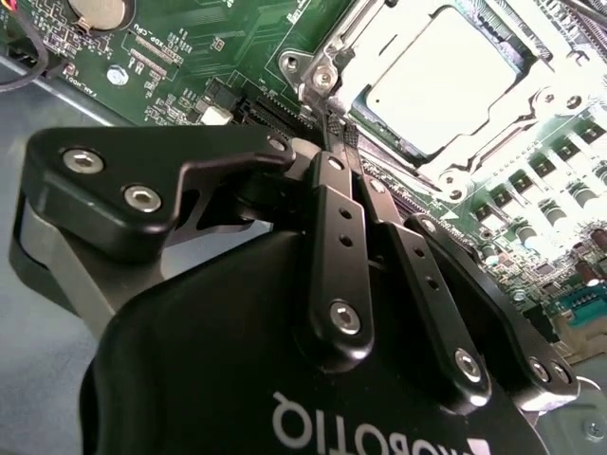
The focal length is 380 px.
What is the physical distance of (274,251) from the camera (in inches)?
3.46

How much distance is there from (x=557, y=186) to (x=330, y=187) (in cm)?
11.6

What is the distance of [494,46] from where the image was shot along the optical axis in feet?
0.42

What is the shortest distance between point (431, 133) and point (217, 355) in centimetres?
12.3

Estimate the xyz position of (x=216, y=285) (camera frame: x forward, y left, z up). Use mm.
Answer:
(72, 16, -11)

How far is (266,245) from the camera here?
0.291 feet

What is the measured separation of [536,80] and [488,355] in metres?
0.10

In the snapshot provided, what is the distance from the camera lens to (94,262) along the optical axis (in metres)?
0.07

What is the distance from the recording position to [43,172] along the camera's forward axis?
6.9 cm

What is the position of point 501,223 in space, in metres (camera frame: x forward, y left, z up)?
(0.174, -0.093, 0.001)

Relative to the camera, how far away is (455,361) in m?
0.07

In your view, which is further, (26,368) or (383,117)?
(26,368)

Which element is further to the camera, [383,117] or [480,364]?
[383,117]

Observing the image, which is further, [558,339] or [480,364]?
[558,339]

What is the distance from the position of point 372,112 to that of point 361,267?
8.3 centimetres

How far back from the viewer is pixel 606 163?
0.520ft

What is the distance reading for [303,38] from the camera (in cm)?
13.6

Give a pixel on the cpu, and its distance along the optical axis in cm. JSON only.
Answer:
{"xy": [441, 85], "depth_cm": 13.6}
